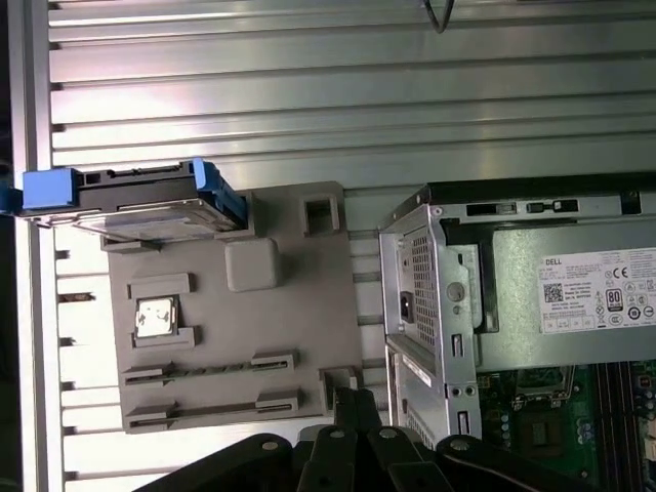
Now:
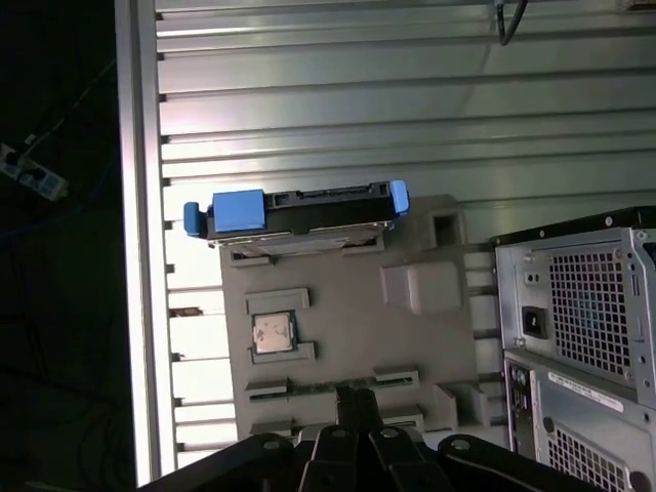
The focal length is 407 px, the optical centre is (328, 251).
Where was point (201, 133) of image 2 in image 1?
[92, 122]
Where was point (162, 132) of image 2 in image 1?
[54, 121]
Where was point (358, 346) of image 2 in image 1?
[241, 331]
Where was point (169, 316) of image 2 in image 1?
[58, 301]
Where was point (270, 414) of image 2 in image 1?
[152, 398]
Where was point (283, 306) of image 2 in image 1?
[166, 291]
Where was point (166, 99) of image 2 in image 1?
[61, 88]
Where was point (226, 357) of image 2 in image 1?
[112, 341]
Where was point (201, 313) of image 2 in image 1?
[93, 298]
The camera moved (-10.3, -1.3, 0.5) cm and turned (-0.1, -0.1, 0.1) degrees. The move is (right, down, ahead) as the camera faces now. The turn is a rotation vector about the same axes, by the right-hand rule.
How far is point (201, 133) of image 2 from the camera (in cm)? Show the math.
In image 1: (92, 122)
Lens distortion: small
With the camera's turn undone = (92, 122) rotated by (0.1, 0.1, -0.1) degrees = (93, 122)
Parallax in x = 93 - 201 = -108 px
Pixels from centre = 93 - 328 = -235 px
Depth = (focal length * move right - pixels from centre * move ahead) / parallax = (407 * (-10.3) - (-235) * 0.5) / (-108) = (-4192.1 - (-117.5)) / (-108) = -4074.6 / (-108) = 37.7 cm
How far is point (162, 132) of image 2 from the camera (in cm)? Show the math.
In image 1: (54, 121)
Lens distortion: small
With the camera's turn undone = (54, 121) rotated by (0.1, 0.1, -0.1) degrees = (55, 121)
Parallax in x = 55 - 162 = -107 px
Pixels from centre = 55 - 328 = -273 px
Depth = (focal length * move right - pixels from centre * move ahead) / parallax = (407 * (-10.3) - (-273) * 0.5) / (-107) = (-4192.1 - (-136.5)) / (-107) = -4055.6 / (-107) = 37.9 cm
